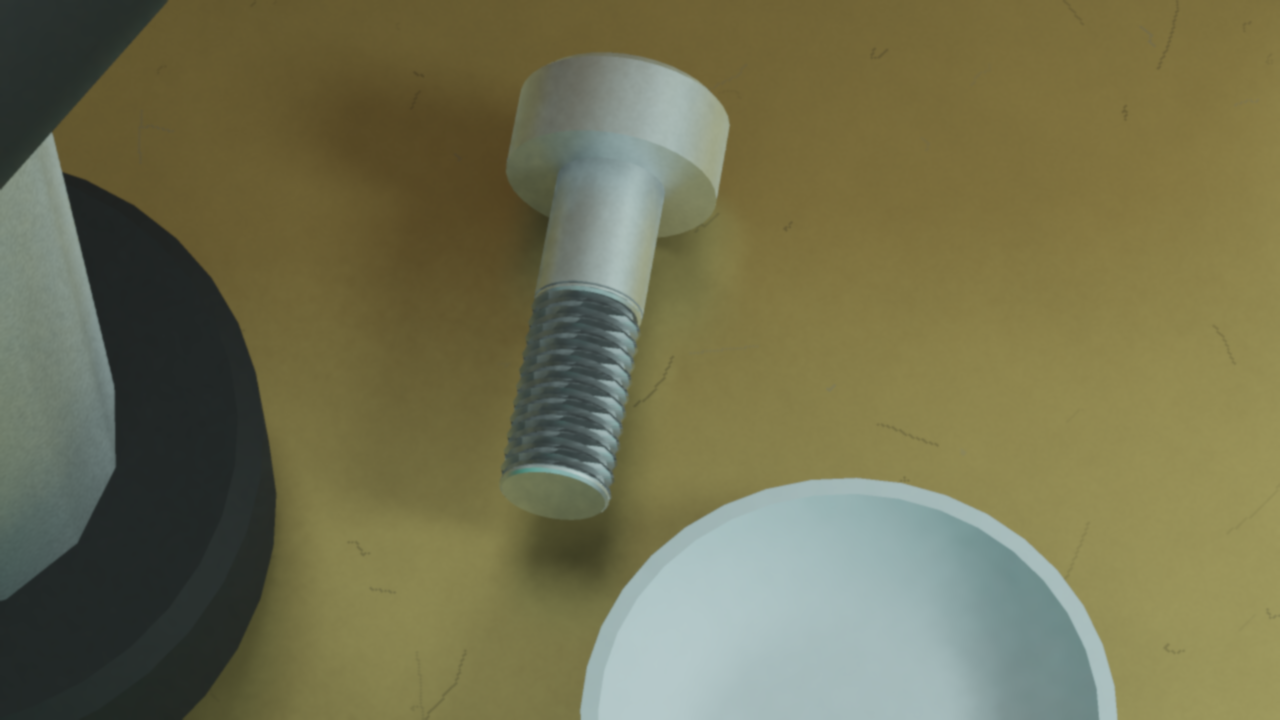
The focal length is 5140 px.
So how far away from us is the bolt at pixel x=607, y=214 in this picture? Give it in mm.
902 mm
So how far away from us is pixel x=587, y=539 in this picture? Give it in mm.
905 mm
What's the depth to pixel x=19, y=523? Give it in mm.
847 mm
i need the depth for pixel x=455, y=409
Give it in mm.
917 mm
